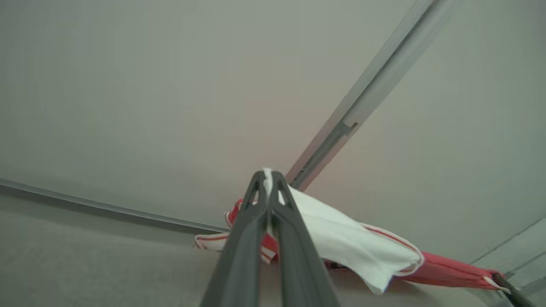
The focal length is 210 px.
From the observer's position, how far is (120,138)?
0.370m

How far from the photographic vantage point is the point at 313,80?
383mm

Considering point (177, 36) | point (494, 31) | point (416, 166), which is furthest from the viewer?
point (416, 166)

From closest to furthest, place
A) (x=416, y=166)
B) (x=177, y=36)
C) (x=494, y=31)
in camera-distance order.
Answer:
1. (x=177, y=36)
2. (x=494, y=31)
3. (x=416, y=166)

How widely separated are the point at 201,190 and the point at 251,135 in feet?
0.596

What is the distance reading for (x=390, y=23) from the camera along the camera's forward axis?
0.348 m

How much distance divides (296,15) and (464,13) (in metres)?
0.311

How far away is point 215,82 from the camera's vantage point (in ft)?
1.141

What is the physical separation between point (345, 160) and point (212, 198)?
0.336 meters

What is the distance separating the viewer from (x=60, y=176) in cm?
38.9

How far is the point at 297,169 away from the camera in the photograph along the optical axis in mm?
500

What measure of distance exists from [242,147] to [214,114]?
89mm

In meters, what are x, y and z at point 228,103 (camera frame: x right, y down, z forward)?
(-0.082, -0.106, 0.374)

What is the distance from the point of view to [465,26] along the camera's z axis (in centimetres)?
36.1

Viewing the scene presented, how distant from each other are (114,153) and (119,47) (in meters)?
0.193

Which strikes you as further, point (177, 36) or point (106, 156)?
point (106, 156)

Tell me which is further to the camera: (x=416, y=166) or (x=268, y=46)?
(x=416, y=166)

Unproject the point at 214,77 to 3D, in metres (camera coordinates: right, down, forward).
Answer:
(-0.099, -0.141, 0.343)

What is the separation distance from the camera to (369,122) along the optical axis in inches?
17.76

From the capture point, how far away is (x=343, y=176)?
1.746 ft

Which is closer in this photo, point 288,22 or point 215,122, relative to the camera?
point 288,22

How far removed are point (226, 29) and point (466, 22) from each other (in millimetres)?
432

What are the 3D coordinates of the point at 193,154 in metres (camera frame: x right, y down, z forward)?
(-0.162, -0.015, 0.422)
